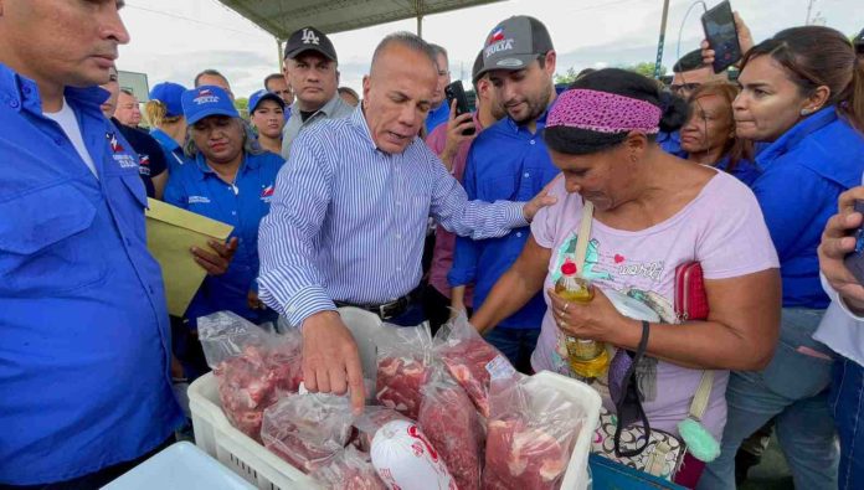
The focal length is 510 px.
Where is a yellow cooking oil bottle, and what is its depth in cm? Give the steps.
Position in the image: (581, 347)
Edges: (567, 262), (592, 377)
Size in pixels = √((592 - 567)² + (377 - 262)²) = 118 px
True size ≈ 22.4 cm
Depth = focal length · true size / size in pixels = 510 · 22.4 / 118 = 96.8 cm
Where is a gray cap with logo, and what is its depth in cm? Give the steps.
Position in the image: (515, 44)
Edges: (477, 75), (545, 29)
Size in pixels = √((545 - 477)² + (75 - 29)²) = 82 px
True size ≈ 24.1 cm
Depth = focal length · true size / size in pixels = 510 · 24.1 / 82 = 149.9 cm
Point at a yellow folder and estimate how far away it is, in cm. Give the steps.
Position in the image: (176, 248)
Edges: (178, 207), (181, 315)
Size in pixels = √((181 - 178)² + (315 - 207)²) = 108 px
True size ≈ 27.2 cm
Depth = focal length · true size / size in pixels = 510 · 27.2 / 108 = 128.4 cm
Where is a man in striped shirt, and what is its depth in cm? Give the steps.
Position in the image: (366, 215)
Edges: (307, 386), (426, 44)
Size in pixels = √((426 - 307)² + (386 - 44)²) = 362 px
True size ≈ 83.4 cm
Depth = focal length · true size / size in pixels = 510 · 83.4 / 362 = 117.5 cm
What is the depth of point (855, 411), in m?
1.048
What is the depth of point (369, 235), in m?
1.219
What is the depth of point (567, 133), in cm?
95.0
